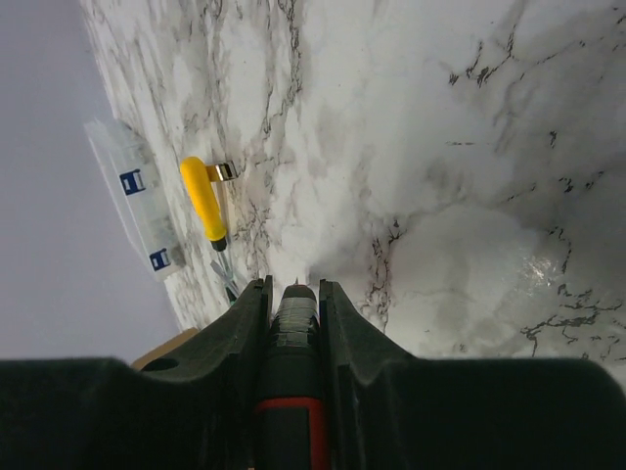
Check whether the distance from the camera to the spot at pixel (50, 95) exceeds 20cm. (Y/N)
Y.
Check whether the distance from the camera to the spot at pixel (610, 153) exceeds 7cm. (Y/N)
Y.
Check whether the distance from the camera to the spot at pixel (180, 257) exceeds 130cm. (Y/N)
N.
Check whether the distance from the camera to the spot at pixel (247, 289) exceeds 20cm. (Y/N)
N.
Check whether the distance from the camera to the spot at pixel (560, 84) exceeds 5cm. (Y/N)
Y.
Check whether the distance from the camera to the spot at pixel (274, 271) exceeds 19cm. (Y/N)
Y.
